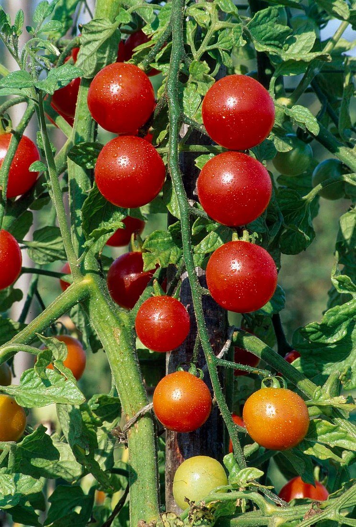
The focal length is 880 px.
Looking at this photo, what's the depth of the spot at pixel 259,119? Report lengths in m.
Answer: About 0.373m from the camera.
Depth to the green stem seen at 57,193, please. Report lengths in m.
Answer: Somewhere near 0.406m.
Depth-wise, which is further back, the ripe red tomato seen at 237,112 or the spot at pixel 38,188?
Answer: The spot at pixel 38,188 is further away.
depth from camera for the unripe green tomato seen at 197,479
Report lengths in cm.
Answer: I'd say 38.1cm.
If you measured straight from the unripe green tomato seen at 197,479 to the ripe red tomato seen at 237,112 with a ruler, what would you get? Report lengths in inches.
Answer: I get 6.2in.
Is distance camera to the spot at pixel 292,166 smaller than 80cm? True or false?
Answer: true
